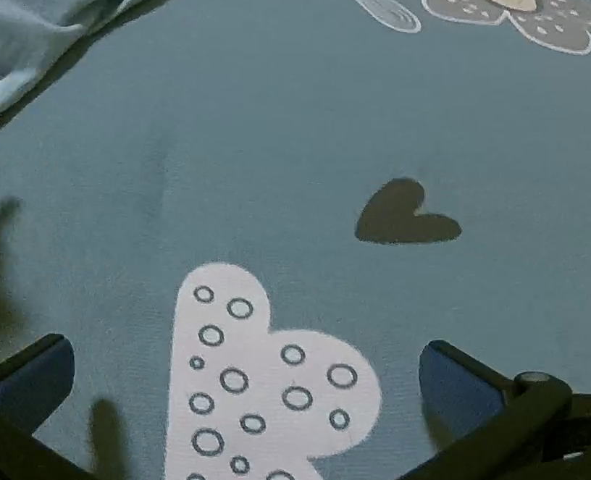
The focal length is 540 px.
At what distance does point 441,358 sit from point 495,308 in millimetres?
88

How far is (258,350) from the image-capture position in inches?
7.11

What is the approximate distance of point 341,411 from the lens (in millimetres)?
170

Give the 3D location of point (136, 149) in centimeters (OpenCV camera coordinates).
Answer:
(-7.0, -4.0, 23.0)

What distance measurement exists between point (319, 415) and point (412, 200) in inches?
3.98

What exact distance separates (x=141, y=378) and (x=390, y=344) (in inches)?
3.38

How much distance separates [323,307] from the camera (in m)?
0.19

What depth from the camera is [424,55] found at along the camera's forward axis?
29.5cm

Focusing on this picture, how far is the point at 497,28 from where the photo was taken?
12.83 inches

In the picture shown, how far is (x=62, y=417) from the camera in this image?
0.16 m

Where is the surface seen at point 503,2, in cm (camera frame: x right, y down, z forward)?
(15.8, -17.4, 35.4)

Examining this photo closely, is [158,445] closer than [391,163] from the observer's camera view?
Yes

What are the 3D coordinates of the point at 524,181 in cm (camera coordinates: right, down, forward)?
(10.8, -2.7, 23.7)

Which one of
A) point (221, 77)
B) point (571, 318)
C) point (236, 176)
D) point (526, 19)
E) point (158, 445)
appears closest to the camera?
point (158, 445)

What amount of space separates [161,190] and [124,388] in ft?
0.28

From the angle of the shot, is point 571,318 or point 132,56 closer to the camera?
point 571,318

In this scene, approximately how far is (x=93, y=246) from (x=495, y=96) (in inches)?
8.65

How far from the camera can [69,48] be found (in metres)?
0.27

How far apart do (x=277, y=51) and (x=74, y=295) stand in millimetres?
174

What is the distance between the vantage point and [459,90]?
0.28 metres

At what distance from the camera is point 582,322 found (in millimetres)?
193

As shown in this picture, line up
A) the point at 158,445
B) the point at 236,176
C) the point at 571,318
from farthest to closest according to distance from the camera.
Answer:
the point at 236,176, the point at 571,318, the point at 158,445

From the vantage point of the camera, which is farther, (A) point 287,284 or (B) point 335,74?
(B) point 335,74
